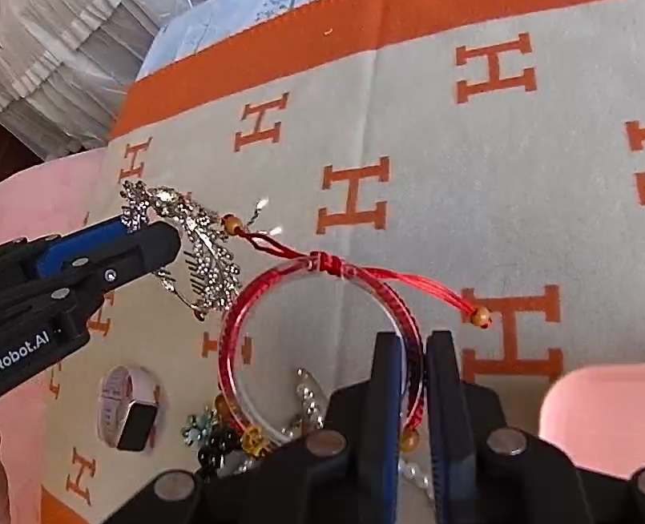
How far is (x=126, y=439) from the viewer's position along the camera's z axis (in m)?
0.306

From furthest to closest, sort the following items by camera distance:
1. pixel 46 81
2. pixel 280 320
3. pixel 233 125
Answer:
pixel 46 81 → pixel 233 125 → pixel 280 320

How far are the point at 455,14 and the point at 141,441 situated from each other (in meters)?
0.353

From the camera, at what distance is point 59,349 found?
0.467 ft

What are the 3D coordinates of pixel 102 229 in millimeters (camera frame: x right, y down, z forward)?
(-105, -13, 217)

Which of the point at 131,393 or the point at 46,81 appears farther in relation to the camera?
the point at 46,81

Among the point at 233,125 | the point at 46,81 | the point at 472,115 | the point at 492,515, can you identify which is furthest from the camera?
the point at 46,81

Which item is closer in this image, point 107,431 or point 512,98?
point 512,98

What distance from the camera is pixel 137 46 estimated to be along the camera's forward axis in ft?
4.104

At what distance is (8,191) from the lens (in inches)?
44.66

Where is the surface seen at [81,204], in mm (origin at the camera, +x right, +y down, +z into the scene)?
(-434, -91, 796)

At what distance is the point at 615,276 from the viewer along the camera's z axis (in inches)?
6.99

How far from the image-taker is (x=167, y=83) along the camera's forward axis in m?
0.461

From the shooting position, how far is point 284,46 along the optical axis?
1.190ft

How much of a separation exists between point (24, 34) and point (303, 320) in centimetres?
159.0

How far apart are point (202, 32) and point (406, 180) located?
1.098 ft

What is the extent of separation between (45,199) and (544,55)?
100.1 cm

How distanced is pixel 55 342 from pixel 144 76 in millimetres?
448

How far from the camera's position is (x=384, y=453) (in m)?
0.078

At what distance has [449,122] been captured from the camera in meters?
0.249

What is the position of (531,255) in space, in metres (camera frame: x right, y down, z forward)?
(0.092, -0.002, 0.203)

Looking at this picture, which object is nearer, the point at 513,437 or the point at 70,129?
the point at 513,437

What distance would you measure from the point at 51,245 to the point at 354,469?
186 millimetres
